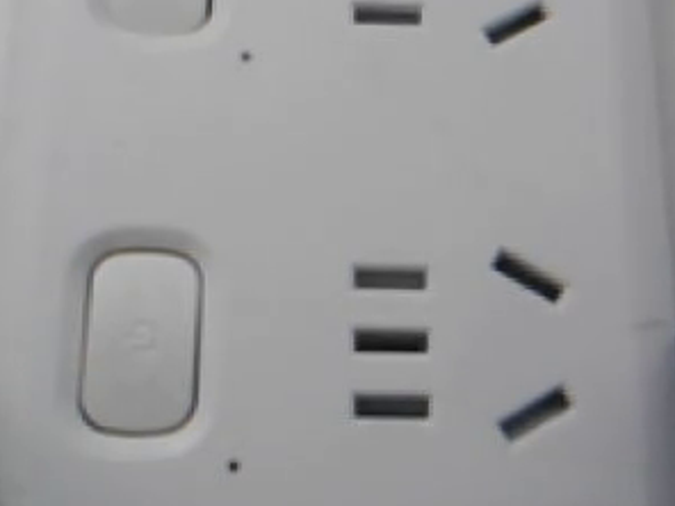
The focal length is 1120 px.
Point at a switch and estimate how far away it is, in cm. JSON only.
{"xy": [144, 311], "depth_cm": 10.3}
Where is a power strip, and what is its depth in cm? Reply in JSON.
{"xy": [331, 434], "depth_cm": 10.1}
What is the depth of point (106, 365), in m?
0.102
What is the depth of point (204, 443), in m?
0.100
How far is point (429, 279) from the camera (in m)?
0.105
